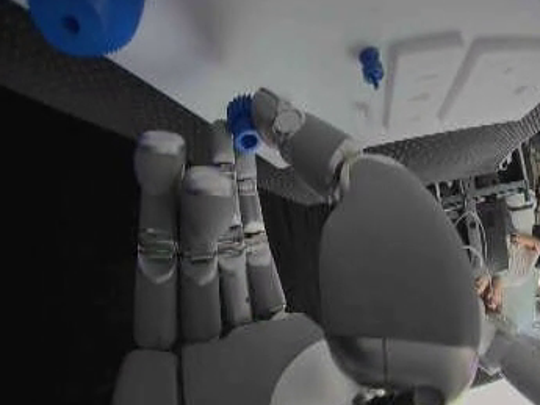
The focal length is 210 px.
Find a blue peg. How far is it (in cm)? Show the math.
Pixel: (370, 64)
Endpoints: (367, 48), (377, 89)
Size in the image = sqrt((377 - 367)**2 + (89 - 48)**2) = 42 px
Actual size ~ 2.3 cm
Distance from the camera = focal length * actual size / size in the image = 210 * 2.3 / 42 = 11.5 cm
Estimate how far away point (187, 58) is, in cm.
11.5
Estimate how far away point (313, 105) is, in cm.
18.1
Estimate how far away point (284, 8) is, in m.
0.09
